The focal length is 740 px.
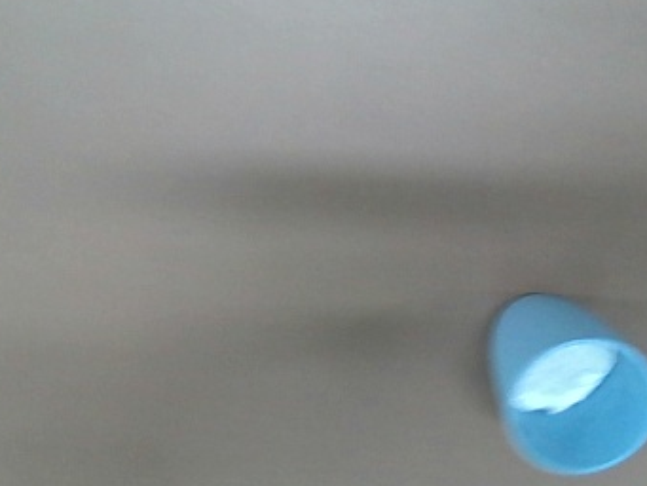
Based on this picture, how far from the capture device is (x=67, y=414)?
49.8cm

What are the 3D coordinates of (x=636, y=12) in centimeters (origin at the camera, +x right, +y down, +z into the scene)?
(17.8, -13.1, 42.2)

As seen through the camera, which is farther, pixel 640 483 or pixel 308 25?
pixel 640 483

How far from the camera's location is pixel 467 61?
43.1 cm

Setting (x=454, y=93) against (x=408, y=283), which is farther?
(x=408, y=283)

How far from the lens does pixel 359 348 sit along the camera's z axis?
0.48 meters

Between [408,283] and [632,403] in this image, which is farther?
[408,283]

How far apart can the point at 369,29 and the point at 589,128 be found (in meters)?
0.14

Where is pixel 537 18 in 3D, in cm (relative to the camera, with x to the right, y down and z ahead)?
(12.2, -12.8, 42.4)

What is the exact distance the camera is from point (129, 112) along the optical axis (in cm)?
44.2

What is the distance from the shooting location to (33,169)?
45.3 cm

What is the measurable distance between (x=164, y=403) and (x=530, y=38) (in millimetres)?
328

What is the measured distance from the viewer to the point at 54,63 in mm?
436

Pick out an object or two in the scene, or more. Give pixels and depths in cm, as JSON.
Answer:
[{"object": "standing cup", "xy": [575, 384], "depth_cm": 43.2}]

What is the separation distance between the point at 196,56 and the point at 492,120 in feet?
0.59

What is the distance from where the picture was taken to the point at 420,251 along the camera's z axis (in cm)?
46.3

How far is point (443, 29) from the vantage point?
0.43 m

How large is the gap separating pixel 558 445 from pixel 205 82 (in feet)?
0.95
